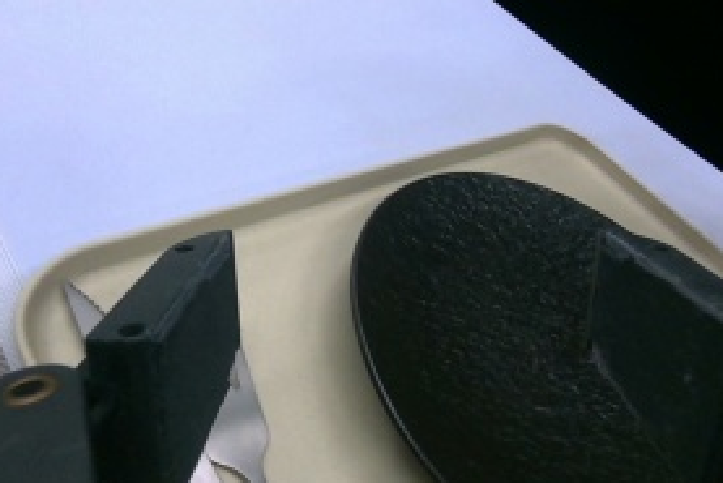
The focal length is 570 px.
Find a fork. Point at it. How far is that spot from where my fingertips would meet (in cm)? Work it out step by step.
Where the fingertips would meet: pixel (416, 265), depth ~ 11.4 cm
Fork: pixel (236, 442), depth ~ 18.9 cm
Forward = object depth - fingertip depth = 18.9 - 11.4 = 7.5 cm
Right of the fingertips ~ -5.4 cm
Down from the fingertips ~ 6.5 cm
Distance = sqrt(forward**2 + right**2 + down**2) = sqrt(7.5**2 + (-5.4)**2 + 6.5**2) = 11.3 cm
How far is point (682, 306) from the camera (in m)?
0.077
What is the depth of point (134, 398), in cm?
6.9
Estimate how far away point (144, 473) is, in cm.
7.2
